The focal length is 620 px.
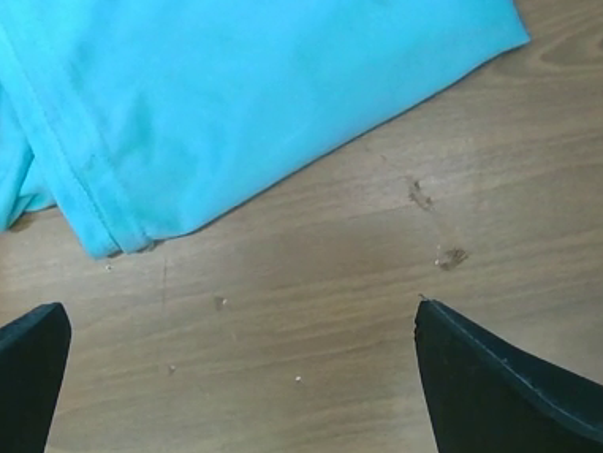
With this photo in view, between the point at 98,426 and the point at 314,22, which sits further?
the point at 98,426

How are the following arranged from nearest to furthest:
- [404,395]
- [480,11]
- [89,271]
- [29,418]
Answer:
[29,418]
[480,11]
[404,395]
[89,271]

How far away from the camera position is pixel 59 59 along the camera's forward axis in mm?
327

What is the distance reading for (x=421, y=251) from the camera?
0.326 metres

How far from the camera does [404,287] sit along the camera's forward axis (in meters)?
0.327

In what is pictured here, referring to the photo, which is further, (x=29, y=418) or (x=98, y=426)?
(x=98, y=426)

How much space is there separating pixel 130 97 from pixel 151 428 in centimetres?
18.4

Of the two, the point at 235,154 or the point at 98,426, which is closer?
the point at 235,154

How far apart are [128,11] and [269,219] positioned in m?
0.133

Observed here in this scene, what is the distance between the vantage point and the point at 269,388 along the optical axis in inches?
13.22

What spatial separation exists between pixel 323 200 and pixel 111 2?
6.07 inches

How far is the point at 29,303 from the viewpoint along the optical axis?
353 mm

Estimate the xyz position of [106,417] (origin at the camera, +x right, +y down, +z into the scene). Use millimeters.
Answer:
(-112, 109, 347)

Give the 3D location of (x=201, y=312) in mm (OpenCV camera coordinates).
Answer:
(-55, 48, 340)

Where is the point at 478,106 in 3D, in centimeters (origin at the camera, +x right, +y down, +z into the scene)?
(9.0, -6.1, 32.3)

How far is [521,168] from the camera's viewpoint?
320 millimetres

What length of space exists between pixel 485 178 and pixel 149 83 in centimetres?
18.2

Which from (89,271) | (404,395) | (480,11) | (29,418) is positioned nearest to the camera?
(29,418)

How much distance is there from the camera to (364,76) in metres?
0.310

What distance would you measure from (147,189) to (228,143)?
4.9cm

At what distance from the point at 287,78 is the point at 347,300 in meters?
0.119

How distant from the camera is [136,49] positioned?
0.328 meters

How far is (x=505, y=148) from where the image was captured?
0.321 m
